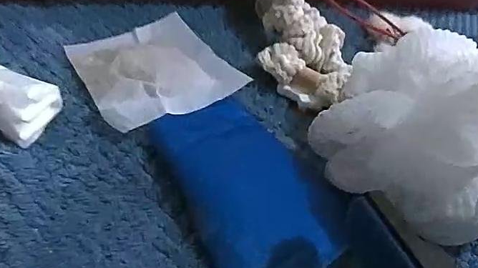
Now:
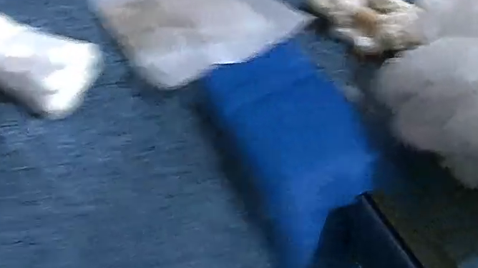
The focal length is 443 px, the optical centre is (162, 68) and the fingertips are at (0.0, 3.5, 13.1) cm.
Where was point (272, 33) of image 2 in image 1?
[219, 90]
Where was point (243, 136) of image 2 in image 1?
[189, 172]
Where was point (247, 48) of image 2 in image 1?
[196, 102]
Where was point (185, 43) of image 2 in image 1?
[143, 93]
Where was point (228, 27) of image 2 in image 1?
[181, 82]
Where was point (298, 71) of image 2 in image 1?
[242, 121]
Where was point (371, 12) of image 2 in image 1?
[313, 72]
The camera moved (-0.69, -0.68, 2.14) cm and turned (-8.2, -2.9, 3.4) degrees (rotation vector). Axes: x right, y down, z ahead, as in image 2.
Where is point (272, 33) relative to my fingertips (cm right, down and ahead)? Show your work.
In image 1: (219, 90)
Lens distortion: small
Without the rotation = (219, 90) rotated by (8.2, 2.9, -3.4) degrees = (242, 22)
Parallax in x = 242 - 272 = -30 px
Pixels from centre = 242 - 162 = 80 px
Depth = (focal length · move right - pixels from centre · move ahead) / parallax = (443 · (-0.69) - 80 · 2.14) / (-30) = (-305.67 - 171.2) / (-30) = -476.87 / (-30) = 15.9 cm
Right of the camera = (x - centre x) · depth / focal length = (272 - 162) · 15.9 / 443 = 3.9 cm
Down from the camera = (y - centre y) · depth / focal length = (33 - 68) · 15.9 / 443 = -1.3 cm
From the fingertips = (right, down, depth) - fingertips = (3.9, -1.3, 15.9) - (0.0, 3.5, 13.1) = (3.9, -4.8, 2.8) cm
Between the fingers? no
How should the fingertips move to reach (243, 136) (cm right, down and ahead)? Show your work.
In image 1: (189, 172)
Lens distortion: small
Without the rotation = (189, 172) rotated by (8.2, 2.9, -3.4) degrees = (215, 105)
Parallax in y = 105 - 136 = -31 px
Pixels from centre = 105 - 68 = 37 px
Depth = (focal length · move down - pixels from centre · move ahead) / parallax = (443 · (-0.68) - 37 · 2.14) / (-31) = (-301.24 - 79.18) / (-31) = -380.42 / (-31) = 12.3 cm
Right of the camera = (x - centre x) · depth / focal length = (243 - 162) · 12.3 / 443 = 2.2 cm
Down from the camera = (y - centre y) · depth / focal length = (136 - 68) · 12.3 / 443 = 1.9 cm
From the fingertips = (right, down, depth) - fingertips = (2.2, 1.9, 12.3) - (0.0, 3.5, 13.1) = (2.2, -1.6, -0.8) cm
Between the fingers? maybe
